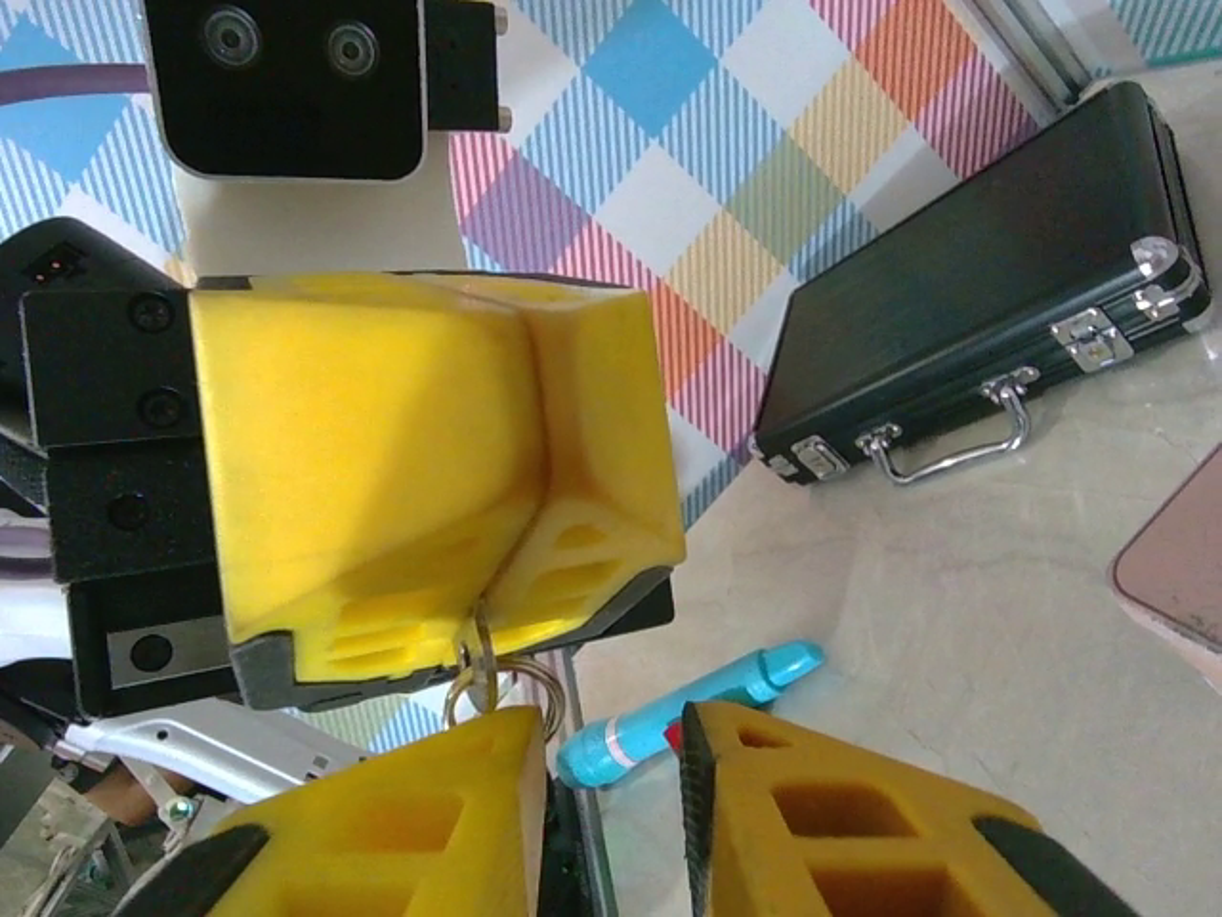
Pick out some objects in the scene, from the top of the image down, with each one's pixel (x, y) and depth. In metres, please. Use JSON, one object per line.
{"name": "black briefcase", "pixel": [1074, 255], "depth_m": 0.423}
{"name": "pink smartphone", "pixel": [1167, 577], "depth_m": 0.256}
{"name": "turquoise marker", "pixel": [602, 753], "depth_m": 0.552}

